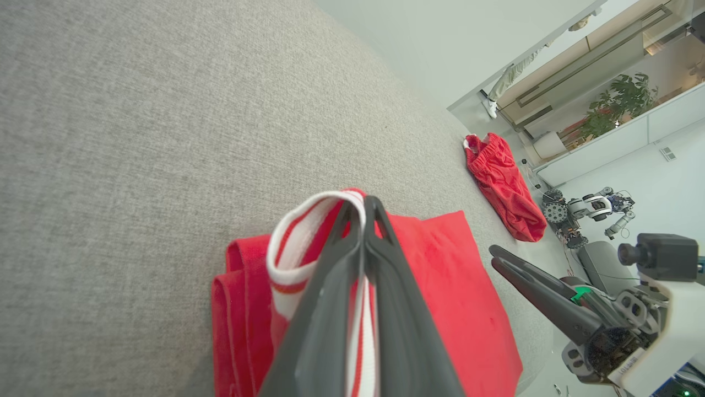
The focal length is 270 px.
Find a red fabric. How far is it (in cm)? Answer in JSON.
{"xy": [493, 169], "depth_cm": 38.3}
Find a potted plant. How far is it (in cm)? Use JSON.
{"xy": [623, 103], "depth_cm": 293.7}
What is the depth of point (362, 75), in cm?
28.8
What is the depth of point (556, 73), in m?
2.705
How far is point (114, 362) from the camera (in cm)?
8.8
